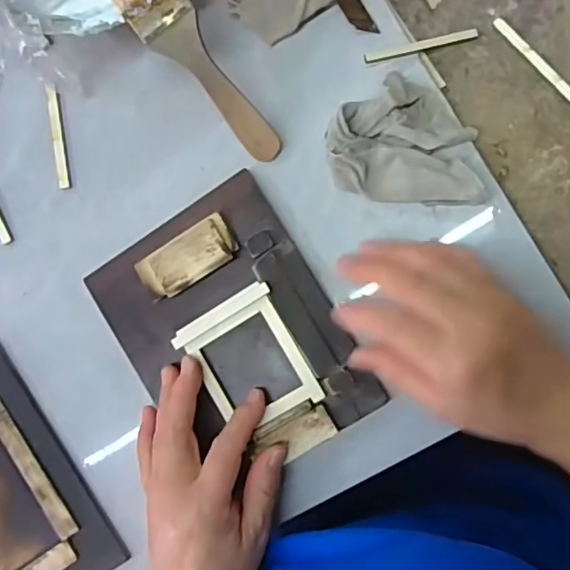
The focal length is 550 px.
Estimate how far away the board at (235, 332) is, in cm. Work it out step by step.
Edges: (158, 226), (299, 457)
Actual size ≈ 18.8 cm
Size in pixels = √((299 − 158)² + (457 − 226)²) = 271 px
Depth = focal length × actual size / size in pixels = 550 × 18.8 / 271 = 38.2 cm
